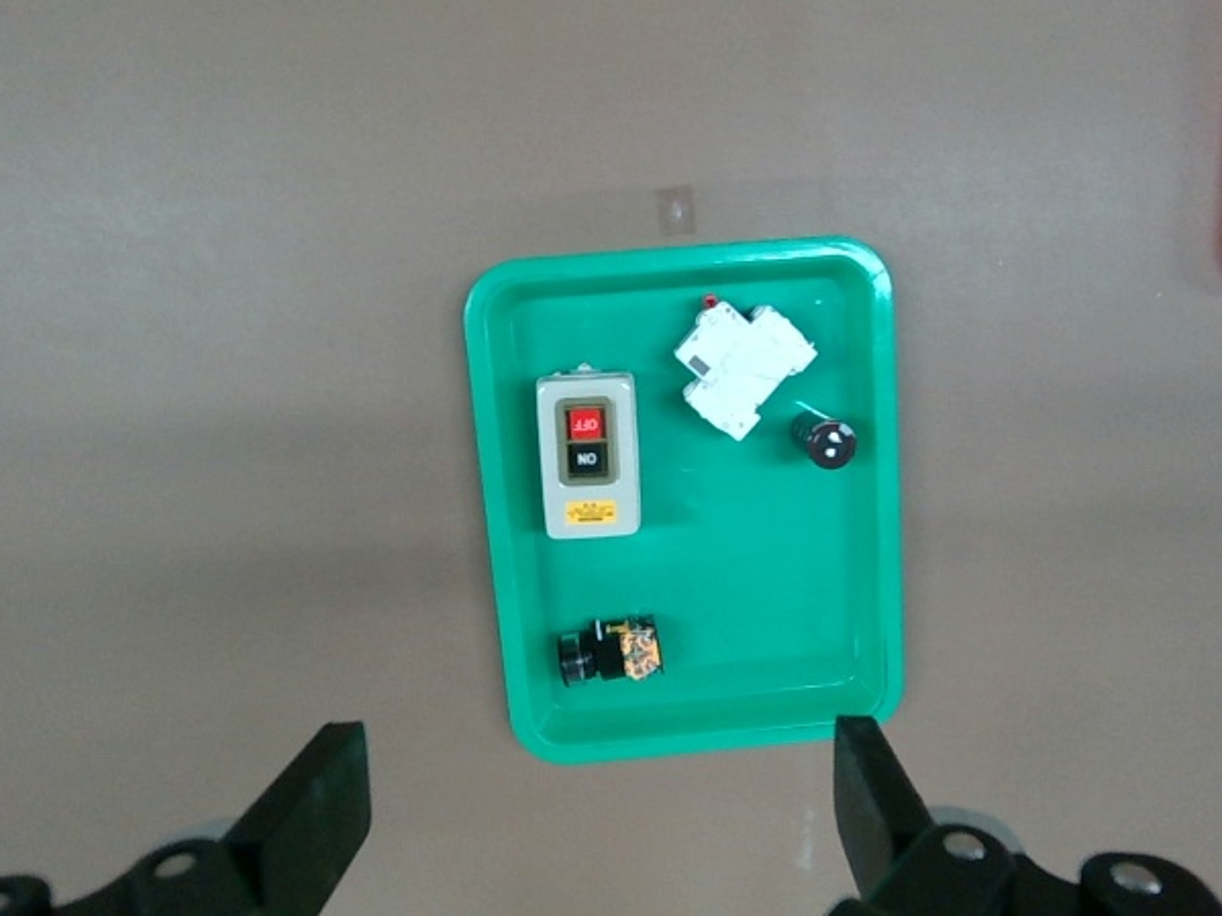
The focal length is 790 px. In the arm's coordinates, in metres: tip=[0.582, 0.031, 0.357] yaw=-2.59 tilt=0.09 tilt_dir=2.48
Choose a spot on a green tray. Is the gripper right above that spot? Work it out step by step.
Green tray: pixel (764, 560)
Where the gripper would land: (621, 450)
Gap right in the picture ≈ 0.094 m
Gap up in the picture ≈ -0.087 m
Picture right, in the arm's axes = (cos(yaw), sin(yaw)) = (cos(-2.59), sin(-2.59)) = (-0.852, -0.524)
Picture up, in the arm's axes = (-sin(yaw), cos(yaw)) = (0.524, -0.852)
Move = gap right × picture right + gap up × picture up = 0.094 × (-0.852, -0.524) + (-0.087) × (0.524, -0.852) = (-0.126, 0.025) m
New position = tip + move = (0.582, 0.031) + (-0.126, 0.025) = (0.456, 0.056) m
Length of the move = √((-0.126)² + 0.025²) = 0.128 m
Lined up (within 0.02 m)? 0.128 ≥ 0.02, so no
